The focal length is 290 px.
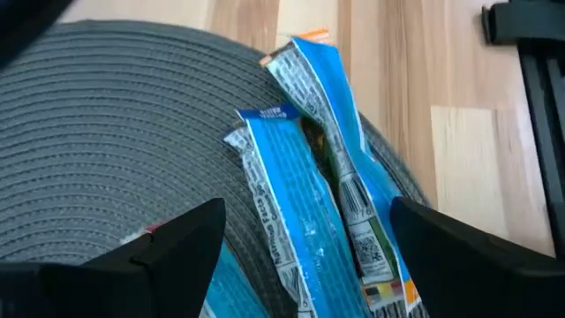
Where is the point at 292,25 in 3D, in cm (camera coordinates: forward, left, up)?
(16.8, -0.5, 8.1)

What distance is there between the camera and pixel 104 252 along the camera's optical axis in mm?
129

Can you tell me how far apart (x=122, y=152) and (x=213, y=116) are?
49 mm

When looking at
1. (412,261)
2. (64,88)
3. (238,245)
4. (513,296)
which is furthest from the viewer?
(64,88)

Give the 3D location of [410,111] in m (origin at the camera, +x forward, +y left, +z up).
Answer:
(0.155, -0.068, 0.027)

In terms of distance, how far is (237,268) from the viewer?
0.405 ft

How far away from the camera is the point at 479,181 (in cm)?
14.5

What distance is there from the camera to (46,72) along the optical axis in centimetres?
15.5

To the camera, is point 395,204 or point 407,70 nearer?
point 395,204

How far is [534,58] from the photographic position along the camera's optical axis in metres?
0.16

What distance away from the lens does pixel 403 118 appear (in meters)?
0.15

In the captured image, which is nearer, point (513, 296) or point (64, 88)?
point (513, 296)

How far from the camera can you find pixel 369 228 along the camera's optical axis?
11.2cm

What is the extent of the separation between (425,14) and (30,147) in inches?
9.12

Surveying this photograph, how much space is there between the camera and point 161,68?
0.16 meters

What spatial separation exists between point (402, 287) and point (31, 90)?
206 millimetres

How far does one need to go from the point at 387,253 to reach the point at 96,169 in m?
0.14
